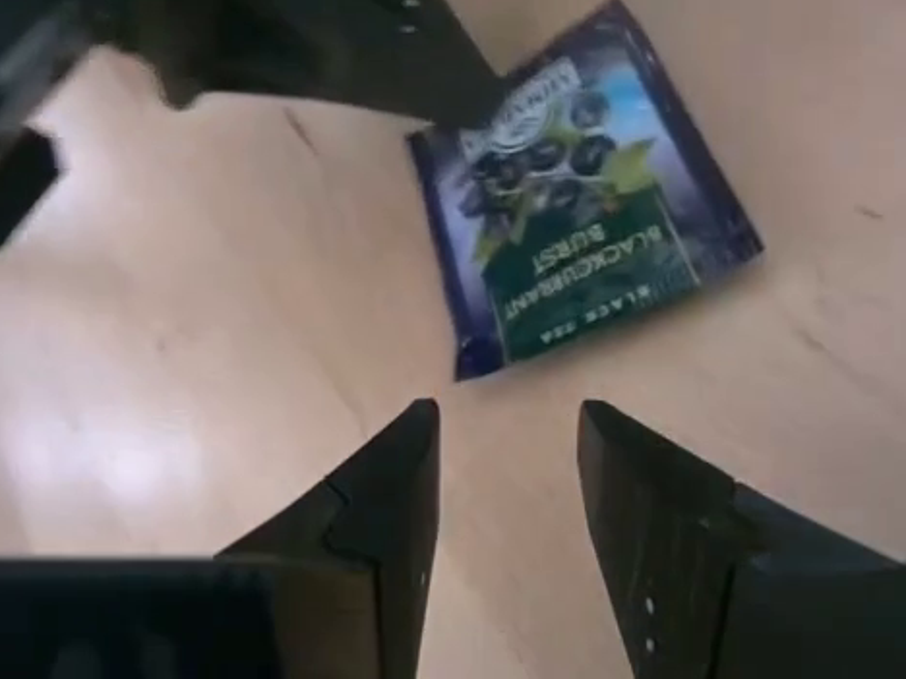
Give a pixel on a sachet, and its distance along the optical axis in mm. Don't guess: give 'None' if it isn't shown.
(x=587, y=186), 140 millimeters

